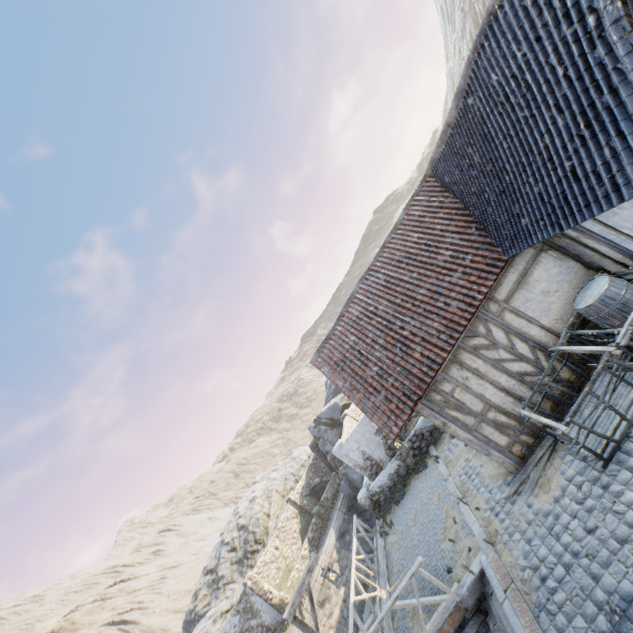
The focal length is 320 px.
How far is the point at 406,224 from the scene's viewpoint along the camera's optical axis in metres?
10.8

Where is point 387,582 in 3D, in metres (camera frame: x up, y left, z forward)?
(-8.71, -2.32, 10.38)

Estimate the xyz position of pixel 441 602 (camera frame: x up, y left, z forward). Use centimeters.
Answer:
(-667, -292, 738)

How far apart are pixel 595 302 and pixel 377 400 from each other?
540 cm

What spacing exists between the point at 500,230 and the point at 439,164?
11.3ft

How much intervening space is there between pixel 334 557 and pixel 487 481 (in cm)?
1468

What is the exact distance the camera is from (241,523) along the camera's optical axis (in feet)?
95.7

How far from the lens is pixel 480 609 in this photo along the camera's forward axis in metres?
7.24

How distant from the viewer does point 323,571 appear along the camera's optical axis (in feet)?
28.7

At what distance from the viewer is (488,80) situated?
20.0 feet

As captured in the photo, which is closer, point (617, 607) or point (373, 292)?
point (617, 607)

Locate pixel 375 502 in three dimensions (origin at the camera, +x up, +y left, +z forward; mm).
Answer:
(-8482, -2677, 14398)

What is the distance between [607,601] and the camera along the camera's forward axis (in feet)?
15.1

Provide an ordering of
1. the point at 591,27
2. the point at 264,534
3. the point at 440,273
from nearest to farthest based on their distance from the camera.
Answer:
the point at 591,27 → the point at 440,273 → the point at 264,534

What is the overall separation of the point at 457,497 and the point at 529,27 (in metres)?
10.4

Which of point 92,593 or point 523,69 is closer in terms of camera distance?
point 523,69

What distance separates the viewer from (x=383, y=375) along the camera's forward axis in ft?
29.3

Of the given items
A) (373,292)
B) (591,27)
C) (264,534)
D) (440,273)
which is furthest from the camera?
(264,534)

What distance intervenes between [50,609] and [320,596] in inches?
2998

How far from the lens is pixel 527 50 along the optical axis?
496 centimetres

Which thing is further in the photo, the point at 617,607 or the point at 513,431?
the point at 513,431

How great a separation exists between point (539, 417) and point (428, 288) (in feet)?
13.4

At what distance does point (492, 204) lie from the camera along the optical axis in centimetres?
772
